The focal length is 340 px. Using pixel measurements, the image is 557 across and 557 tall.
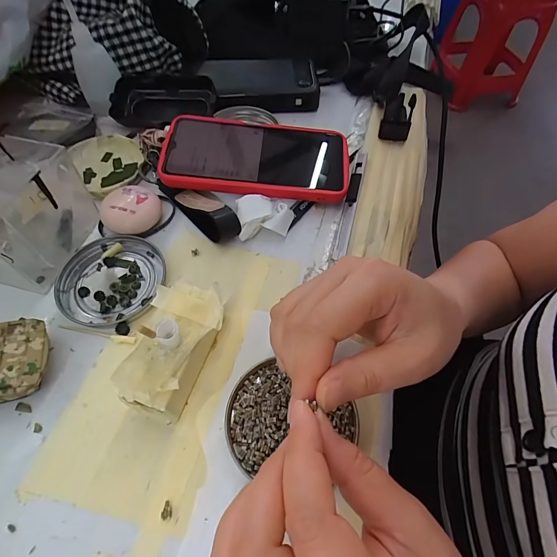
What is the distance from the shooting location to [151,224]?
286 millimetres

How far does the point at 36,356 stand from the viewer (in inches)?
8.46

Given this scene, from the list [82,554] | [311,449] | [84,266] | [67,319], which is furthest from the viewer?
[84,266]

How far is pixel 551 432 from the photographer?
0.612 ft

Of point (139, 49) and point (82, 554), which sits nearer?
point (82, 554)

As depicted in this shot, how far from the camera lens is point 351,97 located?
41.4 centimetres

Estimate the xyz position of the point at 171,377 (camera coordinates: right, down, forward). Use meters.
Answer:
(-0.061, 0.056, 0.194)

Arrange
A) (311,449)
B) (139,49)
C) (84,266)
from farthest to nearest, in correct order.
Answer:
(139,49) > (84,266) > (311,449)

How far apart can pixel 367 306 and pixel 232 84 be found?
33.1 cm

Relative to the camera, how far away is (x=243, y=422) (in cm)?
21.0

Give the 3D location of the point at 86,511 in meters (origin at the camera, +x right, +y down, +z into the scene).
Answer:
(-0.107, 0.130, 0.190)

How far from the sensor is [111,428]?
0.690 ft

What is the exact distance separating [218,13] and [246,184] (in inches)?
11.21

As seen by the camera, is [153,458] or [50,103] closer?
[153,458]

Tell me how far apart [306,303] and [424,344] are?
0.062 metres

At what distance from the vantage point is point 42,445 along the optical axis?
206 millimetres

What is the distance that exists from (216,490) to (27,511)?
0.105m

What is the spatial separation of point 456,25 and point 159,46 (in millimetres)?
2032

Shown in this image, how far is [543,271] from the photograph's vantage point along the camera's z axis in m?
0.291

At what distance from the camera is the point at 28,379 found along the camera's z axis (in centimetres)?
20.7

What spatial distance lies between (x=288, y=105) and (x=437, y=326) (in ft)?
1.027

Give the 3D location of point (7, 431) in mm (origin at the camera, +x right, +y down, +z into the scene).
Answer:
(-167, 94, 210)

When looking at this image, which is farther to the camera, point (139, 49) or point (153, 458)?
point (139, 49)
